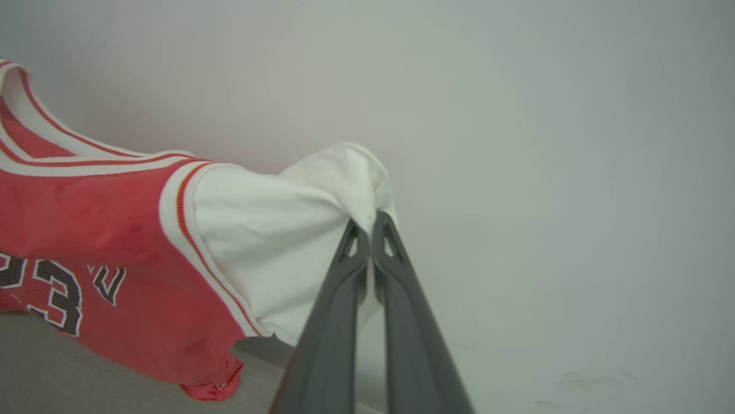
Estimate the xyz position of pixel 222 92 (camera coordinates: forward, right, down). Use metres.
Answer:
(0.250, -0.128, -0.099)

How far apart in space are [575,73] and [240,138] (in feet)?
0.902

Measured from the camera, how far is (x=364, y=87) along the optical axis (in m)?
0.226

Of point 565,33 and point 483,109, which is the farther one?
point 483,109

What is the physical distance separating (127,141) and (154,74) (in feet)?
0.311

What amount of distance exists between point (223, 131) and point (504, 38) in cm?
24.9

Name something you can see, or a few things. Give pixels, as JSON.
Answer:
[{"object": "garment", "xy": [103, 229]}]

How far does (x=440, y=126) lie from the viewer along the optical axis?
0.759 feet

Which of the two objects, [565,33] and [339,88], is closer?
[565,33]

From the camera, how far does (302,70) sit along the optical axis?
0.748 ft

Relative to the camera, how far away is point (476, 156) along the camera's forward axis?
0.236 metres

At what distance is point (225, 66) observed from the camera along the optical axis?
23.7 centimetres

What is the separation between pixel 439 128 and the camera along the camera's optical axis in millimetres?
232

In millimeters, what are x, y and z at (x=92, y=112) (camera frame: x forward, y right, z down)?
(287, -290, -96)

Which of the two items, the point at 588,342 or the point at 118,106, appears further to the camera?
the point at 588,342

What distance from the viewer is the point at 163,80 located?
9.99 inches

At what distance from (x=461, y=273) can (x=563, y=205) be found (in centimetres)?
12.3

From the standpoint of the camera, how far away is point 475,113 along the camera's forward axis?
0.220 meters
